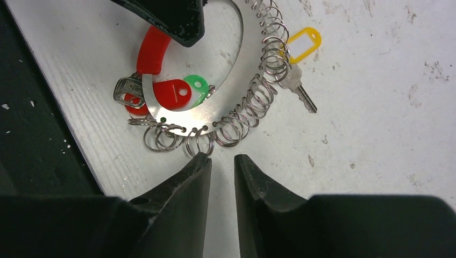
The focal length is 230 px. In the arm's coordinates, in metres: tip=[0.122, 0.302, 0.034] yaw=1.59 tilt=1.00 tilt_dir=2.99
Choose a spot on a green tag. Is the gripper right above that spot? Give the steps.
Green tag: pixel (195, 80)
Going straight down, the gripper lands at: (211, 156)
Gap right in the picture: about -0.013 m
Gap up in the picture: about 0.058 m
Picture right, in the arm's axes = (cos(yaw), sin(yaw)) = (cos(1.59), sin(1.59)) = (-0.019, 1.000)
Picture up, in the arm's axes = (-sin(yaw), cos(yaw)) = (-1.000, -0.019)
Move = gap right * picture right + gap up * picture up = -0.013 * (-0.019, 1.000) + 0.058 * (-1.000, -0.019) = (-0.058, -0.014) m
New position = tip + move = (0.122, 0.302) + (-0.058, -0.014) = (0.064, 0.288) m
Length of the move = sqrt((-0.058)^2 + (-0.014)^2) = 0.060 m
Lined up (within 0.02 m)? 0.060 >= 0.02, so no
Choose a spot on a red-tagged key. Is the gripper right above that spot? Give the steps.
Red-tagged key: pixel (171, 91)
Going straight down, the gripper lands at: (211, 156)
Gap right in the picture: about -0.031 m
Gap up in the picture: about 0.049 m
Picture right, in the arm's axes = (cos(yaw), sin(yaw)) = (cos(1.59), sin(1.59)) = (-0.019, 1.000)
Picture up, in the arm's axes = (-sin(yaw), cos(yaw)) = (-1.000, -0.019)
Move = gap right * picture right + gap up * picture up = -0.031 * (-0.019, 1.000) + 0.049 * (-1.000, -0.019) = (-0.048, -0.032) m
New position = tip + move = (0.122, 0.302) + (-0.048, -0.032) = (0.074, 0.270) m
Length of the move = sqrt((-0.048)^2 + (-0.032)^2) = 0.058 m
Lined up (within 0.02 m)? 0.058 >= 0.02, so no
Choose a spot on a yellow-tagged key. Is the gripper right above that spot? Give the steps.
Yellow-tagged key: pixel (304, 42)
Going straight down, the gripper lands at: (211, 156)
Gap right in the picture: about 0.087 m
Gap up in the picture: about 0.102 m
Picture right, in the arm's axes = (cos(yaw), sin(yaw)) = (cos(1.59), sin(1.59)) = (-0.019, 1.000)
Picture up, in the arm's axes = (-sin(yaw), cos(yaw)) = (-1.000, -0.019)
Move = gap right * picture right + gap up * picture up = 0.087 * (-0.019, 1.000) + 0.102 * (-1.000, -0.019) = (-0.104, 0.085) m
New position = tip + move = (0.122, 0.302) + (-0.104, 0.085) = (0.018, 0.387) m
Length of the move = sqrt((-0.104)^2 + 0.085^2) = 0.134 m
Lined up (within 0.02 m)? 0.134 >= 0.02, so no
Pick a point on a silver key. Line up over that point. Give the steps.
Silver key: pixel (292, 83)
Going straight down, the gripper lands at: (211, 156)
Gap right in the picture: about 0.072 m
Gap up in the picture: about 0.064 m
Picture right, in the arm's axes = (cos(yaw), sin(yaw)) = (cos(1.59), sin(1.59)) = (-0.019, 1.000)
Picture up, in the arm's axes = (-sin(yaw), cos(yaw)) = (-1.000, -0.019)
Move = gap right * picture right + gap up * picture up = 0.072 * (-0.019, 1.000) + 0.064 * (-1.000, -0.019) = (-0.065, 0.071) m
New position = tip + move = (0.122, 0.302) + (-0.065, 0.071) = (0.057, 0.373) m
Length of the move = sqrt((-0.065)^2 + 0.071^2) = 0.096 m
Lined up before moving (within 0.02 m)? 0.096 >= 0.02, so no
